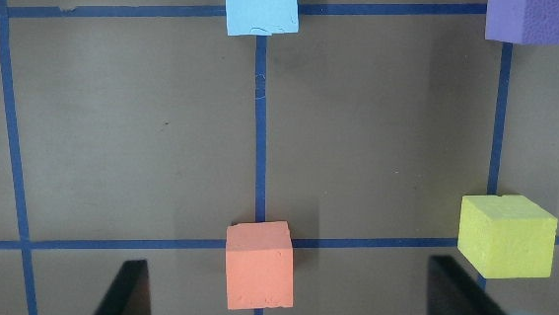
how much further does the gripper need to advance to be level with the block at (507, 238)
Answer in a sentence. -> Depth-wise, along the approach, the block at (507, 238) lies in front of the fingers by 9.8 in.
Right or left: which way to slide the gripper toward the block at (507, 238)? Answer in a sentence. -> Relative to my fingers, the block at (507, 238) is on my right.
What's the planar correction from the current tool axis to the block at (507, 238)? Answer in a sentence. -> The alignment correction needed for the block at (507, 238) in the end effector's frame is 8.7 in to the right and 3.5 in down.
